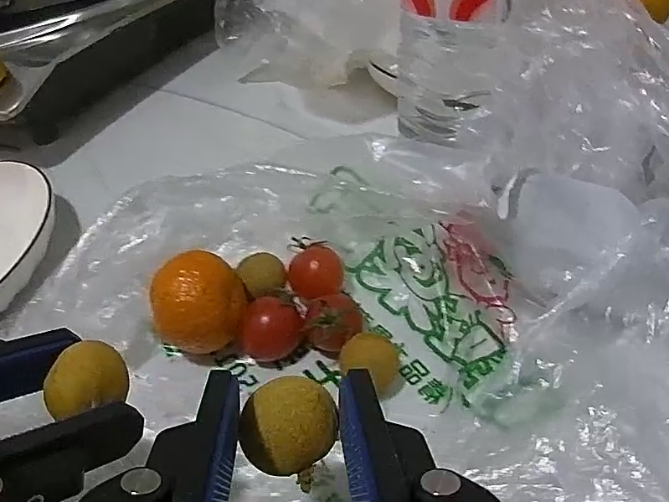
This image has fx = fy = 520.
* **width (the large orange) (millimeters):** 44
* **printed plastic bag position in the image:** (429, 287)
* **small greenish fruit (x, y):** (262, 272)
